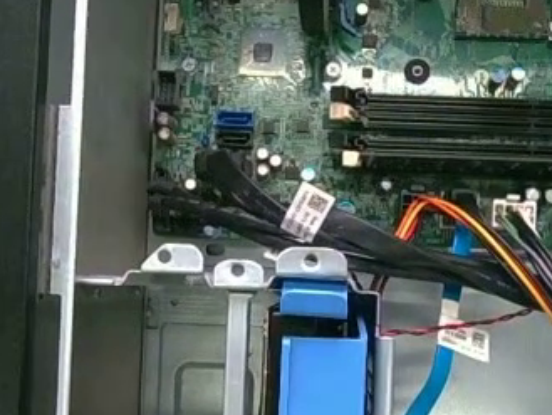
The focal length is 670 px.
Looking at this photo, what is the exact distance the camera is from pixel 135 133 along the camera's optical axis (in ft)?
0.907

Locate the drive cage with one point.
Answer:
(188, 410)

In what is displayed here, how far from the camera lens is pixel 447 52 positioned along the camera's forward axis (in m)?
0.310

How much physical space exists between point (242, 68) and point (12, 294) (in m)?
0.189

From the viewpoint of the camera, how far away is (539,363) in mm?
309

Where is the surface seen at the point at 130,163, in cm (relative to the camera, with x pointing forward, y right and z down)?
(27.1, -5.8, -1.7)

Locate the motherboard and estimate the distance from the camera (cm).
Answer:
[442,42], 31.0 cm

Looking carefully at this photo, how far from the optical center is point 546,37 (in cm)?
30.6

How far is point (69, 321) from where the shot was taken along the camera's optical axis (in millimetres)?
156

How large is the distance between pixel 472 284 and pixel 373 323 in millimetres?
92

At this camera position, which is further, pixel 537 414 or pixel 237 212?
pixel 537 414

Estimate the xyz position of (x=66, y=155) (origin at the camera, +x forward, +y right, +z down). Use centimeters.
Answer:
(15.9, -4.9, -1.2)

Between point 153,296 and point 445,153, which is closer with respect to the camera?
point 445,153

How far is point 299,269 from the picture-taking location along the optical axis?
0.161 m

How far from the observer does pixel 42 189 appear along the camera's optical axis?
0.156 m

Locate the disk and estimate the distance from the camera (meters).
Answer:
[321,387], 0.158 meters

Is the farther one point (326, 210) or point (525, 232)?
point (525, 232)

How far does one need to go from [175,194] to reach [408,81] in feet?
0.392

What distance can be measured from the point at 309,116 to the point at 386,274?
9.7 centimetres

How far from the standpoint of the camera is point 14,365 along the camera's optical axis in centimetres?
14.8
